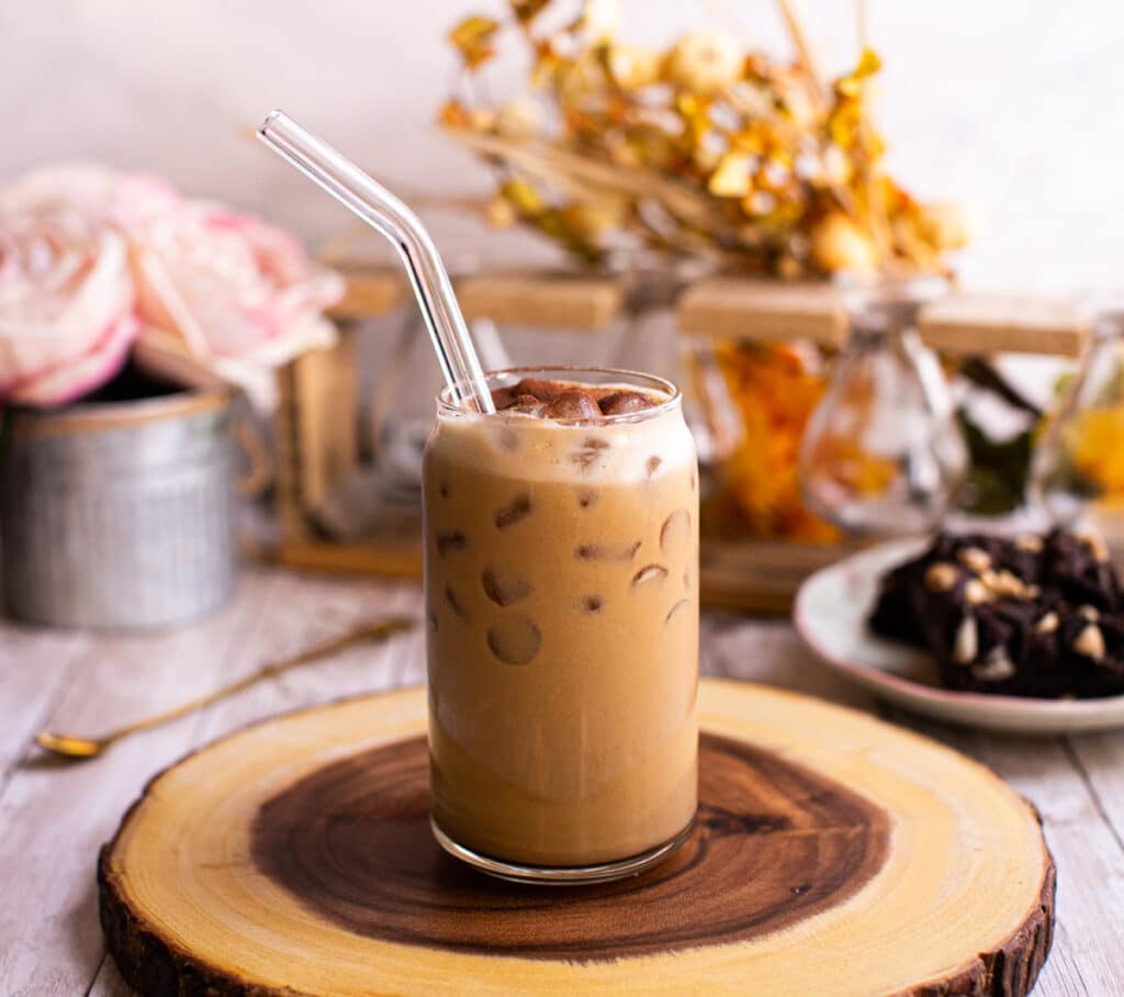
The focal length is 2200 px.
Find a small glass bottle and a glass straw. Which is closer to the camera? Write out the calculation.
Small glass bottle: at (885, 423), depth ≈ 86.0 cm
Glass straw: at (402, 241), depth ≈ 59.2 cm
Compare the depths: 59.2 < 86.0
Answer: glass straw
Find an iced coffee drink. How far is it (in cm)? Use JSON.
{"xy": [563, 625], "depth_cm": 58.9}
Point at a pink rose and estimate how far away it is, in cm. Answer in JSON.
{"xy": [224, 292], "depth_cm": 84.6}
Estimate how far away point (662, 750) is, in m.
0.612
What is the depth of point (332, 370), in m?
0.954
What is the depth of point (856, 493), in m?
0.866
